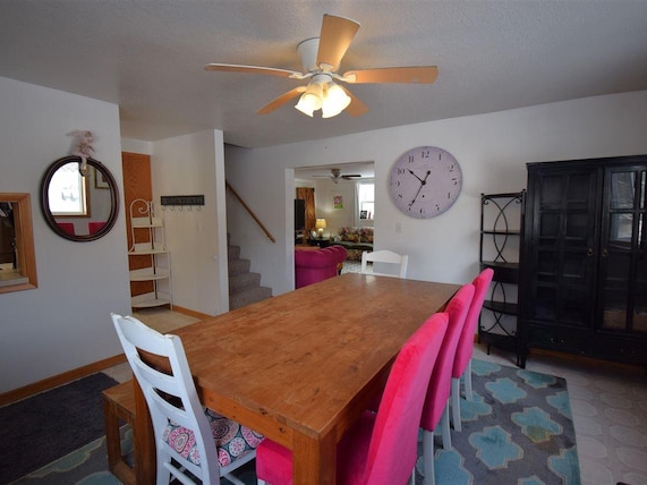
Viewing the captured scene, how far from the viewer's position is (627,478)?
164 centimetres

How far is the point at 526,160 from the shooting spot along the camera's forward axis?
2986mm

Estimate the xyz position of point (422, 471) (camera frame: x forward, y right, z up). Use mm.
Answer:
(1683, 511, -1190)

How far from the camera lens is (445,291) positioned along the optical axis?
2.28 metres

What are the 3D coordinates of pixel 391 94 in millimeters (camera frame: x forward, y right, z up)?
(2566, 537, 1169)

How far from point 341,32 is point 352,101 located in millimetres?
648

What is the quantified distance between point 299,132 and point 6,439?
350 cm

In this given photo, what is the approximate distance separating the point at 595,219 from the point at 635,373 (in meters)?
1.35

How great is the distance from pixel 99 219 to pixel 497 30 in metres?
3.24

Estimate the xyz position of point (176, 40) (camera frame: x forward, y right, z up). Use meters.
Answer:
(1.75, -0.80, 1.09)

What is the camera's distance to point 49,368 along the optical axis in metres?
2.55

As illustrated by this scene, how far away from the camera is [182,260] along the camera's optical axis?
14.0 feet

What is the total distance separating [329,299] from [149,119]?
2.69 meters

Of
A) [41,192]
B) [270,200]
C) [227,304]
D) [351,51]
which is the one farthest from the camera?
[270,200]

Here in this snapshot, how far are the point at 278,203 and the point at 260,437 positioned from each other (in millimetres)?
3624

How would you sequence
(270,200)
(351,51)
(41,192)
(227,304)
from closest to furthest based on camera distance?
(351,51), (41,192), (227,304), (270,200)

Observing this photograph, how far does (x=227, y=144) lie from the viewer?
4904mm

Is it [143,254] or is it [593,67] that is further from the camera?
[143,254]

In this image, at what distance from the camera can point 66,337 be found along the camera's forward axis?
8.68ft

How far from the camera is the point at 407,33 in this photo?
5.55ft

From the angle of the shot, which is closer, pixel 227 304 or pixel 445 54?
pixel 445 54

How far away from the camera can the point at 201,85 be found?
7.77 feet

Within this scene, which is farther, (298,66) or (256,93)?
(256,93)
